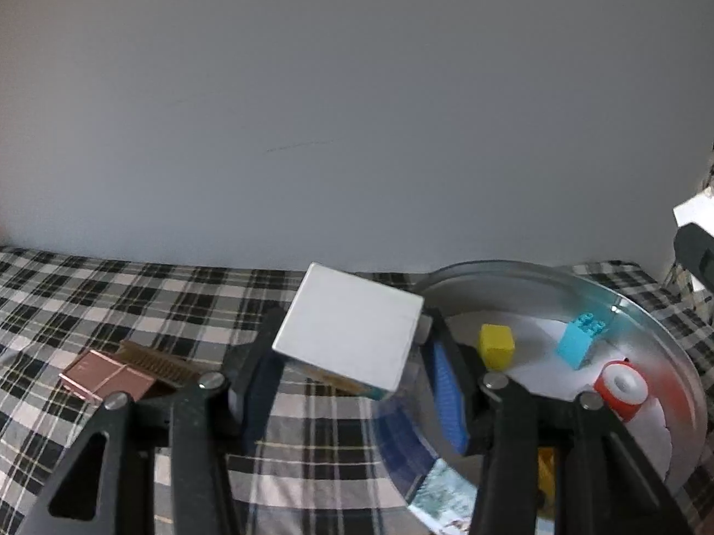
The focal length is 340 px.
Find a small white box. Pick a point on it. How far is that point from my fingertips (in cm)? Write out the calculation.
Where the fingertips would meet: at (352, 321), depth ≈ 13.1 cm
Small white box: at (350, 331), depth ≈ 9.4 cm
Ahead = object depth - fingertip depth = 9.4 - 13.1 = -3.7 cm
Right of the fingertips ≈ -0.1 cm
Down from the fingertips ≈ -0.7 cm
Distance = √(ahead² + right² + down²) = √((-3.7)² + (-0.1)² + (-0.7)²) = 3.8 cm
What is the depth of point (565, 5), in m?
0.28
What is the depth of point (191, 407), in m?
0.06
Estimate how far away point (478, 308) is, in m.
0.32
